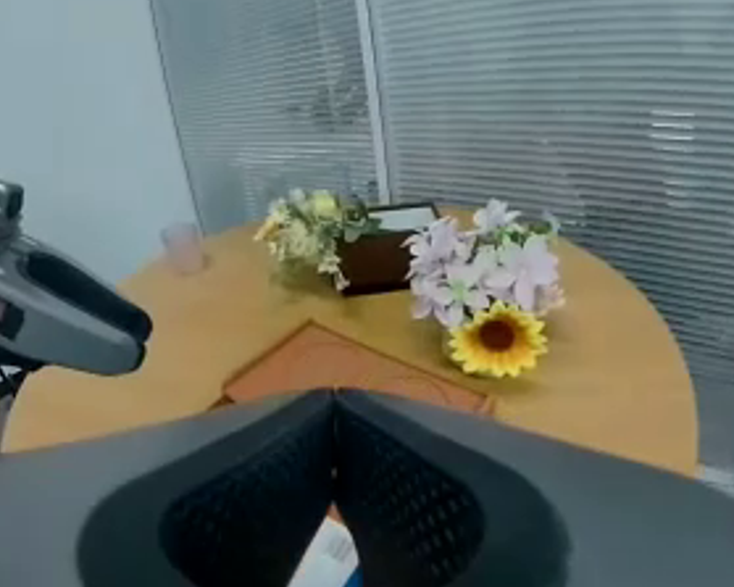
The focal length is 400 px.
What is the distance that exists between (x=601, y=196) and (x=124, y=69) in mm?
1836

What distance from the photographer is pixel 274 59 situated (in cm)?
107.0

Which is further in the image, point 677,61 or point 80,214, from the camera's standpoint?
point 80,214

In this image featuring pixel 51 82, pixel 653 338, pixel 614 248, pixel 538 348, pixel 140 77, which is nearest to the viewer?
pixel 538 348

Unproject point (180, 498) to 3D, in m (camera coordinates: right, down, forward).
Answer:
(-0.029, 0.034, 0.059)

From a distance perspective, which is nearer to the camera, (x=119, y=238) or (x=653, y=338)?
(x=653, y=338)

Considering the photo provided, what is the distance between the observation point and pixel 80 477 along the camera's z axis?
0.187ft

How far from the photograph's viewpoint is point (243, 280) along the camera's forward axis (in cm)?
75.3

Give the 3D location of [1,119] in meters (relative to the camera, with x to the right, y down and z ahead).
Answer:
(-1.454, -0.608, 1.118)

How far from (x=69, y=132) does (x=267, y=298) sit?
138.2cm

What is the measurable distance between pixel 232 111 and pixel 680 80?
1346 mm

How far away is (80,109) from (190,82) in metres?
0.502

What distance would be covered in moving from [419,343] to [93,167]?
1.617 metres

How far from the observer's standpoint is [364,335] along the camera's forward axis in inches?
23.02

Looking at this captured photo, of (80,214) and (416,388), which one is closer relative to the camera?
(416,388)

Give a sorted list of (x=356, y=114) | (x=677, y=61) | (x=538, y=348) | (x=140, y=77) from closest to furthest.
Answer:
(x=538, y=348) → (x=677, y=61) → (x=356, y=114) → (x=140, y=77)

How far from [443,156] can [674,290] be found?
2.017ft

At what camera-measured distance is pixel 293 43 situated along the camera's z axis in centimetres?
99.7

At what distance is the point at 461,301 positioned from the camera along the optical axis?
1.391 feet

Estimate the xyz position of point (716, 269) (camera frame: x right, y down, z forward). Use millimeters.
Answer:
(723, -13, 688)

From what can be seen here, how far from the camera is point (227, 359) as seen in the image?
56.6cm

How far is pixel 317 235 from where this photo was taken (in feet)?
1.918

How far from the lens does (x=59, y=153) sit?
51.68 inches
